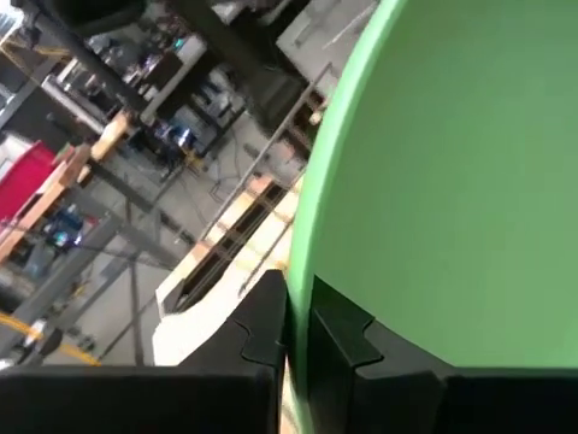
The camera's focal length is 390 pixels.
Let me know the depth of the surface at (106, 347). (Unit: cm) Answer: About 287.1 cm from the camera.
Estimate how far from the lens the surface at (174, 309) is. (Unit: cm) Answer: Maybe 65.6 cm.
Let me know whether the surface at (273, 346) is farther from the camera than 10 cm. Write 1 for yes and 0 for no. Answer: 0
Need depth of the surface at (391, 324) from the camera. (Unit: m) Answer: Its depth is about 0.130 m.
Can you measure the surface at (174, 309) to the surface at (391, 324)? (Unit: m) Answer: Close to 0.589 m.
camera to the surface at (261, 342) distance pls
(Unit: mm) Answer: 65 mm from the camera.
